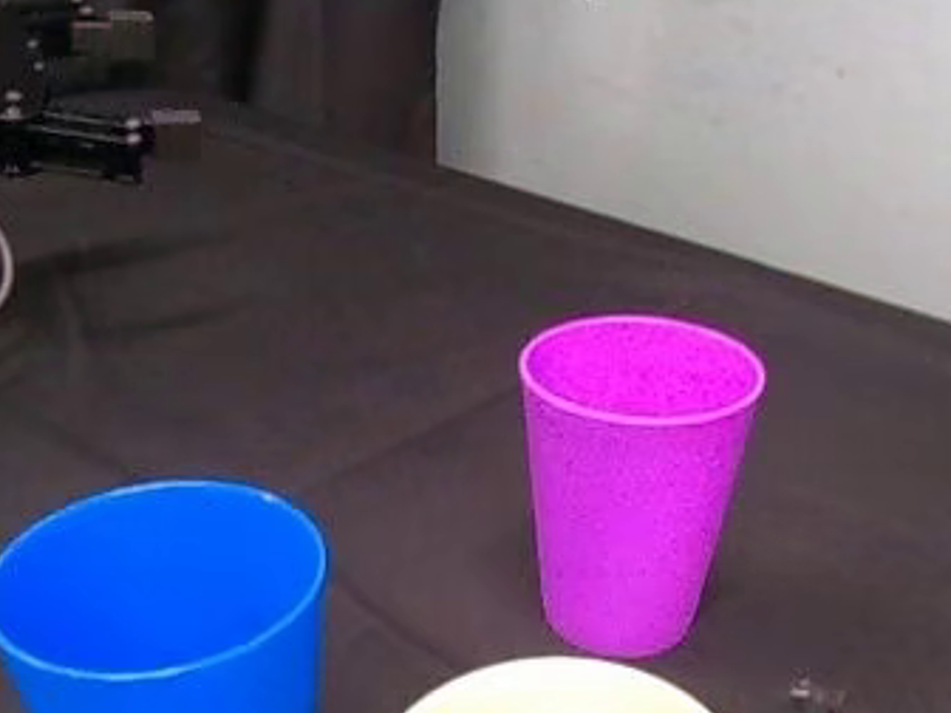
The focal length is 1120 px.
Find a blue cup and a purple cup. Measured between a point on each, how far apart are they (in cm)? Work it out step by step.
Blue cup: at (154, 612), depth ≈ 24.9 cm
Purple cup: at (632, 451), depth ≈ 26.6 cm
Gap in the image plane ≈ 11.5 cm
Depth gap = 26.6 - 24.9 = 1.7 cm
Straight-line distance = √(gap in the image plane² + depth gap²) = √(11.5² + 1.7²) = 11.6 cm
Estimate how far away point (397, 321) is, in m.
0.51
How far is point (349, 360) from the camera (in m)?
0.48
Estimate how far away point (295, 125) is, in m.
0.81
